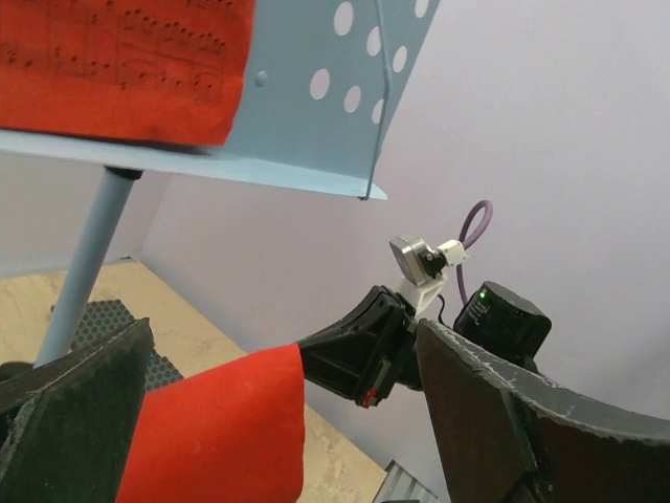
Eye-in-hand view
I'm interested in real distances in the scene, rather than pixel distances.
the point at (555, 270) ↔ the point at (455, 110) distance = 30 cm.
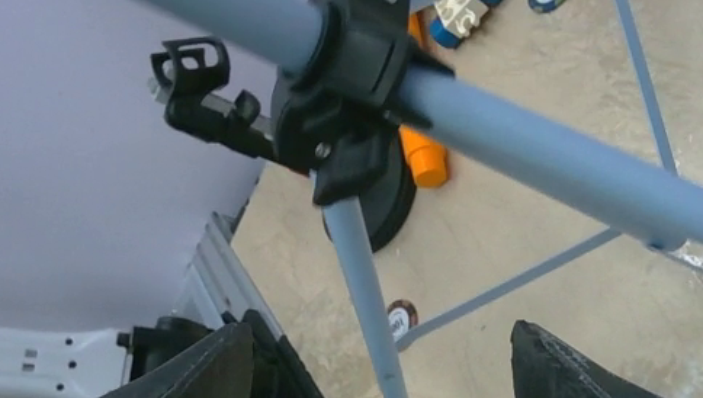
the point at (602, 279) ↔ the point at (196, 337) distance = 33 cm.
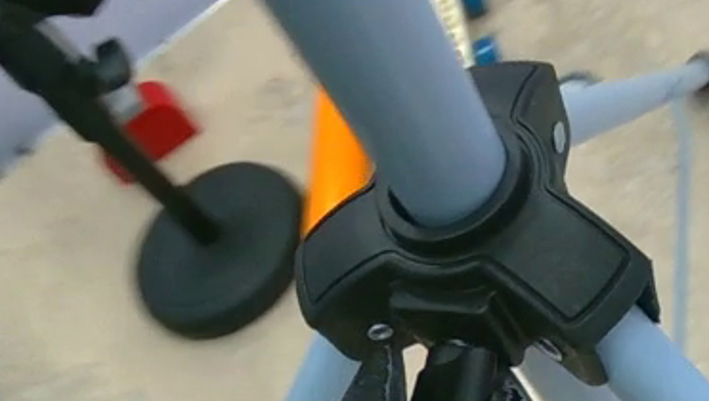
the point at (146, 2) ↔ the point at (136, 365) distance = 33 cm.
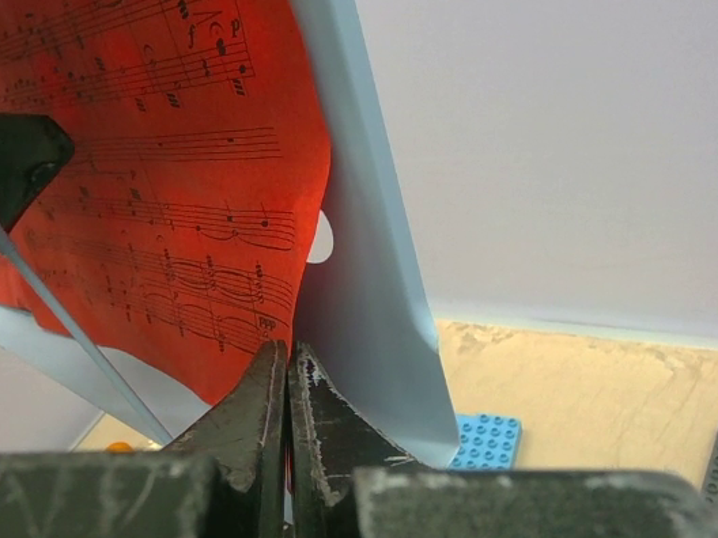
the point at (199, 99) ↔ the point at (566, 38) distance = 56 cm.
